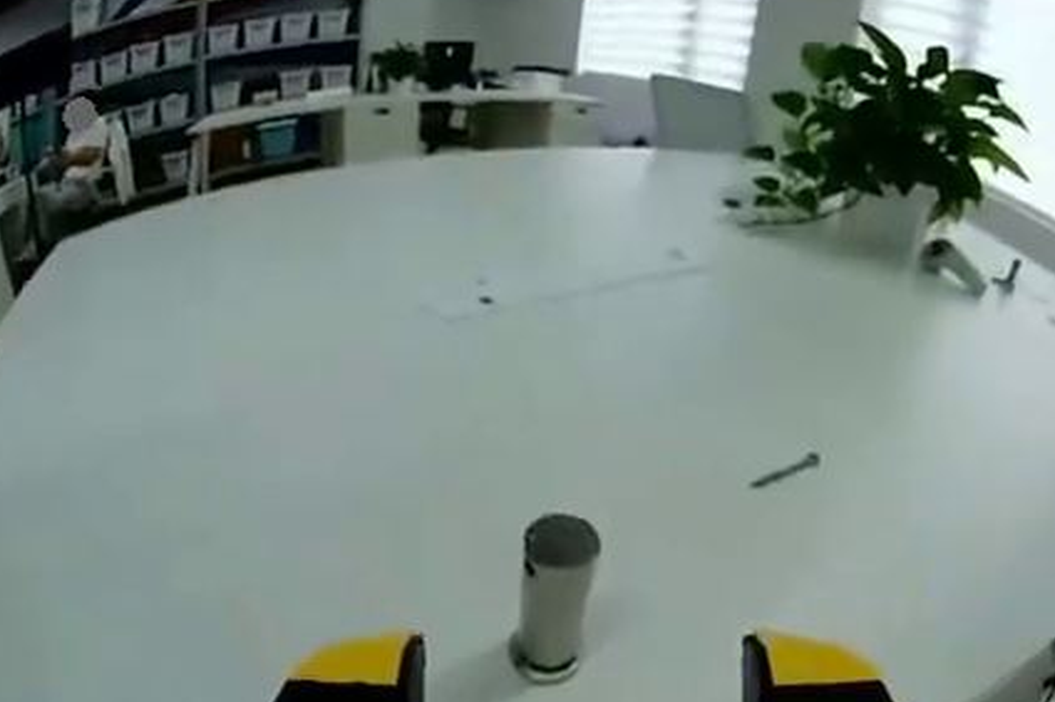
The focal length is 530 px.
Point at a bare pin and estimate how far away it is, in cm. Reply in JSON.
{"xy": [554, 591], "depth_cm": 13.4}
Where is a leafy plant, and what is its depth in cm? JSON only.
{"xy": [892, 122], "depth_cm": 58.4}
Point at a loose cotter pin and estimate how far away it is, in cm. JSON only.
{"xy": [783, 472], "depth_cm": 25.9}
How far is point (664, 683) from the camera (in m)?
0.163
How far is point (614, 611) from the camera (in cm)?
18.6
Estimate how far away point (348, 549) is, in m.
0.192
